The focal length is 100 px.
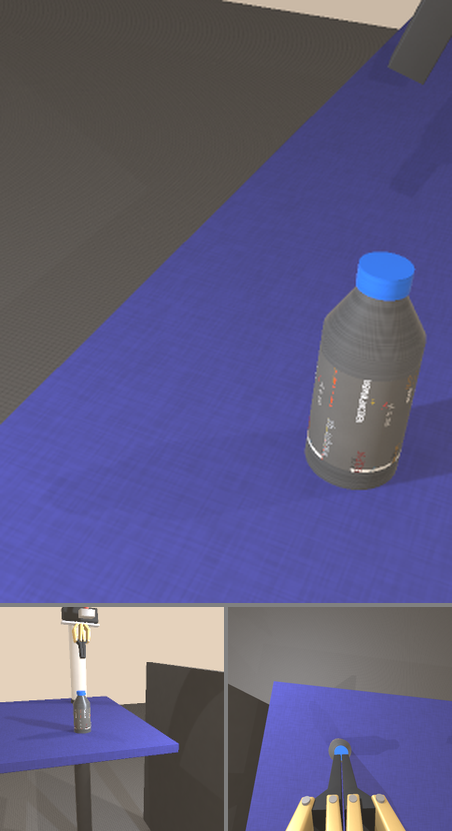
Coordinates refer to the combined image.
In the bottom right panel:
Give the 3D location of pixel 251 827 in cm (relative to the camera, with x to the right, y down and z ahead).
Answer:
(-26.8, 33.0, 30.0)

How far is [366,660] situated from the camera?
1.443m

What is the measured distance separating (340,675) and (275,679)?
0.812 meters

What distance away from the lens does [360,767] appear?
35.1cm

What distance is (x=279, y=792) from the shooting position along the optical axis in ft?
1.057

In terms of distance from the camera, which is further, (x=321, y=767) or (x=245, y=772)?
(x=245, y=772)

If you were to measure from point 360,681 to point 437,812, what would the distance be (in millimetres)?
1313

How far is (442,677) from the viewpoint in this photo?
4.819 ft

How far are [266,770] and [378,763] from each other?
0.371 metres

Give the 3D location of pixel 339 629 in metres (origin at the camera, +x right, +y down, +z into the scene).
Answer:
(-0.011, -1.217, 1.497)

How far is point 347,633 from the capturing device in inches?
58.89

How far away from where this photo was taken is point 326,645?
1.443 m

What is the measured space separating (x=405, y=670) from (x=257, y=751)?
72.81 inches

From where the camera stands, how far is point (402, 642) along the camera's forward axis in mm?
1526

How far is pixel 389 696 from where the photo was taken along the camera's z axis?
1.322 ft

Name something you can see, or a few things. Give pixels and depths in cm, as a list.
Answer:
- bottle (339, 748): 22.1 cm
